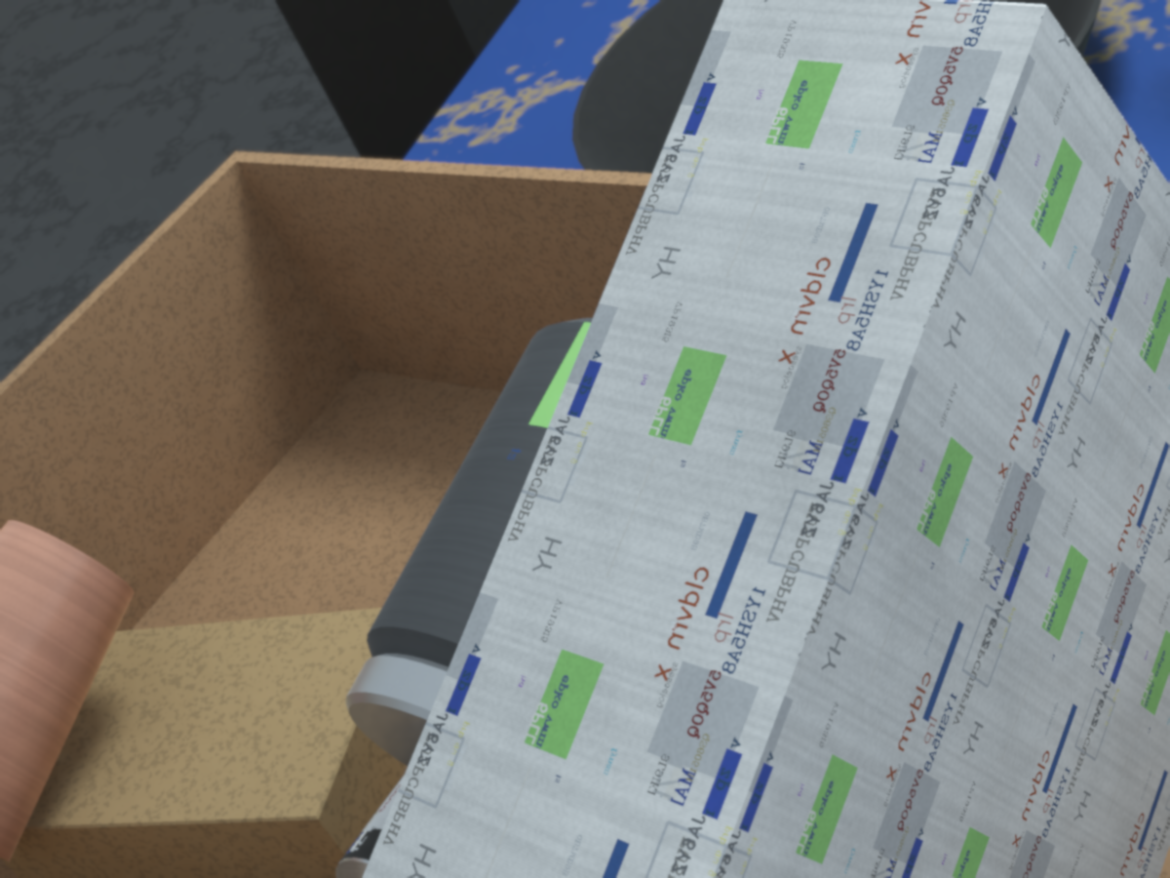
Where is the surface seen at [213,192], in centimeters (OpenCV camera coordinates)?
(-15.3, -10.1, 79.2)

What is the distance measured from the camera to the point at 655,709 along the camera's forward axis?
0.294m

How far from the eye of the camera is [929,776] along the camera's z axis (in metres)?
0.322

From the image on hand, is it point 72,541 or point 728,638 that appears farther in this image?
point 72,541

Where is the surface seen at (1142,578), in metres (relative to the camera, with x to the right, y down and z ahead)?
(0.108, 0.027, 0.372)

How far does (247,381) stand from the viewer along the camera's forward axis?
0.819m

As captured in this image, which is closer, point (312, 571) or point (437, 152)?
point (312, 571)

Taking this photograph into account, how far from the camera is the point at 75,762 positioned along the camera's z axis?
2.244 feet

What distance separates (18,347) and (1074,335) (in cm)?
291.1

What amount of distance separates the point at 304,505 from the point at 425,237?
129 mm

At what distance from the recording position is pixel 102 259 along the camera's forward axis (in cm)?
318.2

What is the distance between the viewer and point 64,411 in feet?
2.463

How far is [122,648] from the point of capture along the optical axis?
723 millimetres

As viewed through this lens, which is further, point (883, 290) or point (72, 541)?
point (72, 541)

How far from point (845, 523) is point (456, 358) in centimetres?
53.7

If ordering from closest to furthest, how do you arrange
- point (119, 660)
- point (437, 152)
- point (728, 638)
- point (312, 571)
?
point (728, 638)
point (119, 660)
point (312, 571)
point (437, 152)

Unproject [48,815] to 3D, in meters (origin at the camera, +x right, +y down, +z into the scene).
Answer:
(-0.186, 0.130, 0.668)

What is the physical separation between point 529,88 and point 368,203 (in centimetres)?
26.9

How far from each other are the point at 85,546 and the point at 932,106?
534 mm

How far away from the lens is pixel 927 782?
0.322 metres

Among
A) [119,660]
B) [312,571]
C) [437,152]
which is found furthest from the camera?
[437,152]

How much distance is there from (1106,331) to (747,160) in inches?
2.83

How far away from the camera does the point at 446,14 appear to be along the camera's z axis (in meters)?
1.794
